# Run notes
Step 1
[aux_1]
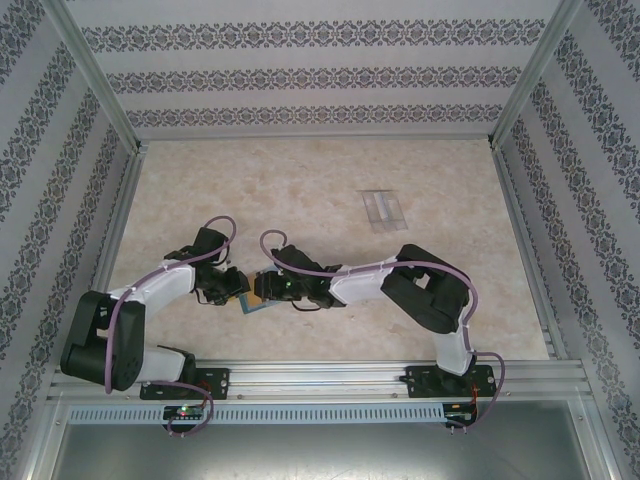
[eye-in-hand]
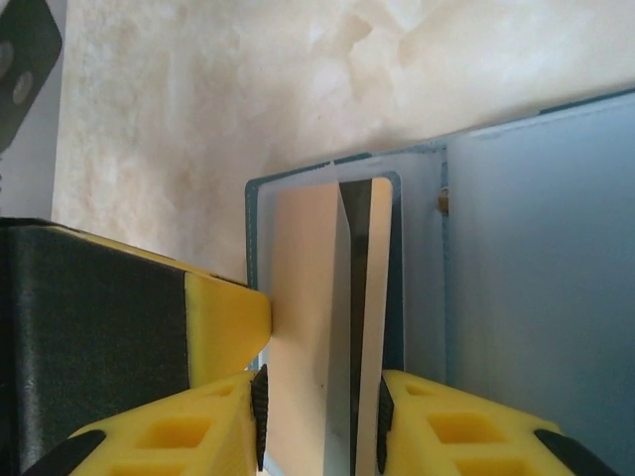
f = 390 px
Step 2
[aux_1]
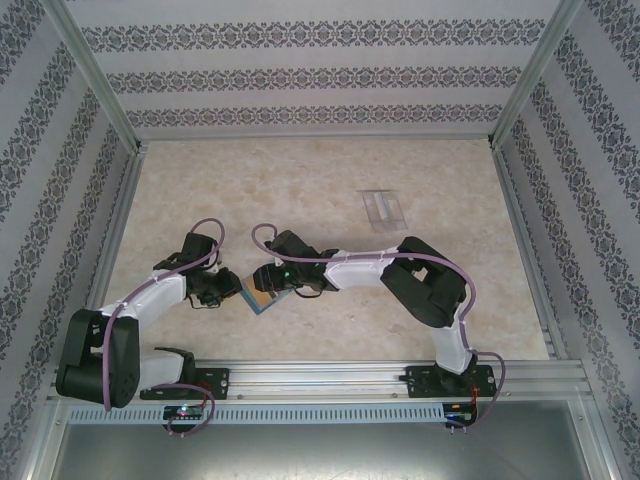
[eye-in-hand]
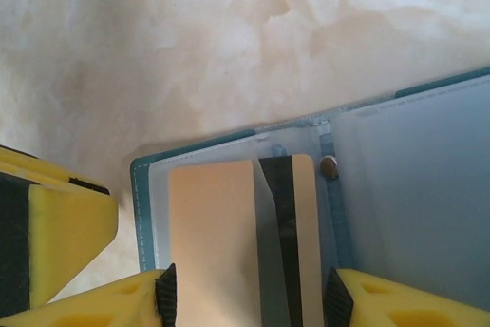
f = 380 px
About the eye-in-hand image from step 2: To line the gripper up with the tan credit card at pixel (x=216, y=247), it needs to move 1.0 cm to the left.
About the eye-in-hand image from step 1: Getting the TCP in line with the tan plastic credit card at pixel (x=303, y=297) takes 0.5 cm to the left and 0.9 cm up.
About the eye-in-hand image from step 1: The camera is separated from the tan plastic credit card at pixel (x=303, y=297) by 11.2 cm.
